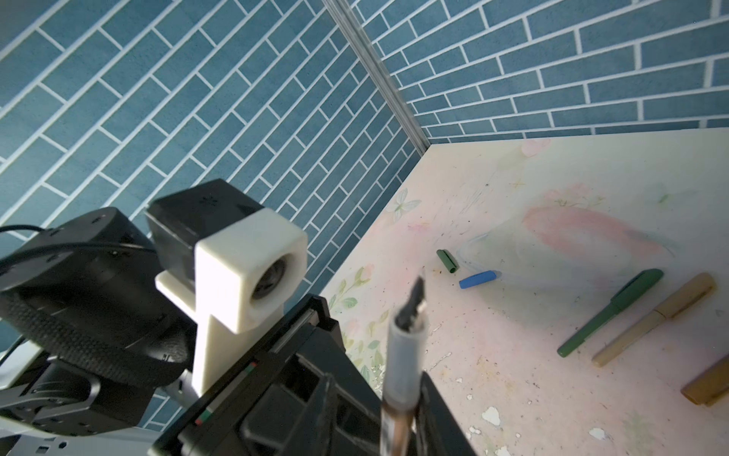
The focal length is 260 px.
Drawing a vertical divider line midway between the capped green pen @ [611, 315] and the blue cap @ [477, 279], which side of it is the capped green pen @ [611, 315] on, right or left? Right
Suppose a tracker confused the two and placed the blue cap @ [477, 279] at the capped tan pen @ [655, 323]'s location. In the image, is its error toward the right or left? Right
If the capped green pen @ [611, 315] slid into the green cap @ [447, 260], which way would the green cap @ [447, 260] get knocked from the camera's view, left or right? Left
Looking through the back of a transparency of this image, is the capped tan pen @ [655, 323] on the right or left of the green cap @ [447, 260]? Left
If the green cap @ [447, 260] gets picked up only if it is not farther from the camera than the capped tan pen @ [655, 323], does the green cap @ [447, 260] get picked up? No
